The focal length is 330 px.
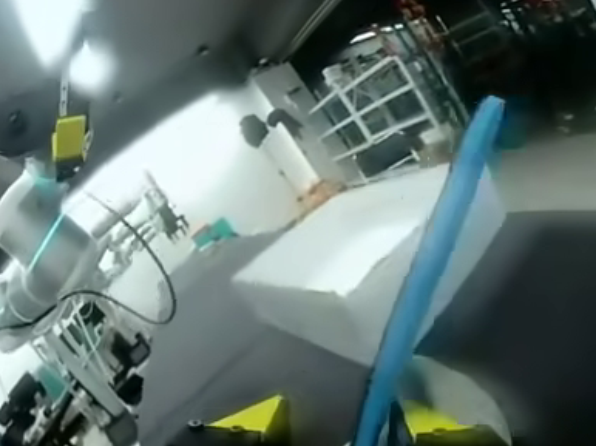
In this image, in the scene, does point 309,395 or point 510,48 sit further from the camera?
point 510,48

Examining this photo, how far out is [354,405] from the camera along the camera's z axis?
27.2cm

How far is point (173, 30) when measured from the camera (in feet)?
11.443

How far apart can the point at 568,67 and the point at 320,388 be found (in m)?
4.173

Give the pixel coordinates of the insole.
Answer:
(416, 293)

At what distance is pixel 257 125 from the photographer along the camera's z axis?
4.822 m

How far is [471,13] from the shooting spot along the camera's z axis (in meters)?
3.070

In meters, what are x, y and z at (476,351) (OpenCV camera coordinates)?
(0.155, 0.109, 0.238)

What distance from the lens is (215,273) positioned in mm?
1474

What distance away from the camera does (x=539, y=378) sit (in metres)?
0.170

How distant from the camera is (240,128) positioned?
15.943ft

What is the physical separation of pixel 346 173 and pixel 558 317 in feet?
16.961

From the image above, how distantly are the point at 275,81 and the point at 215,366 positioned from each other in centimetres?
526.4

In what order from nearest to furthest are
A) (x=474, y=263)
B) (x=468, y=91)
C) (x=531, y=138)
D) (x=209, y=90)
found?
1. (x=474, y=263)
2. (x=531, y=138)
3. (x=468, y=91)
4. (x=209, y=90)

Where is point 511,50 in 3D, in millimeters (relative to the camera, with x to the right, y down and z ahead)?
(2449, -2287, 2965)

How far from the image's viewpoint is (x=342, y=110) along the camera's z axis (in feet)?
15.125

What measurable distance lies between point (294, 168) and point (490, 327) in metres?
4.885

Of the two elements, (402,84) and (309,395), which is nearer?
(309,395)
